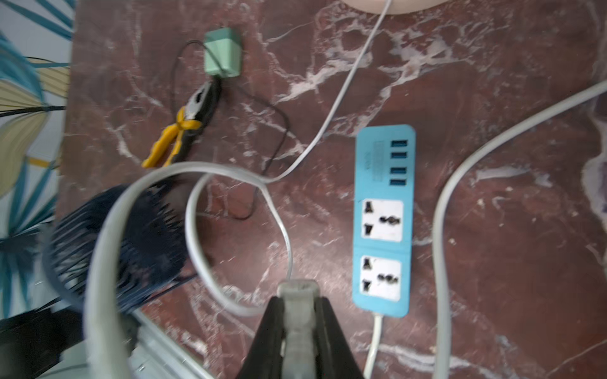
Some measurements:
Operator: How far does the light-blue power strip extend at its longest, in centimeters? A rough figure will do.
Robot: Approximately 16 cm.
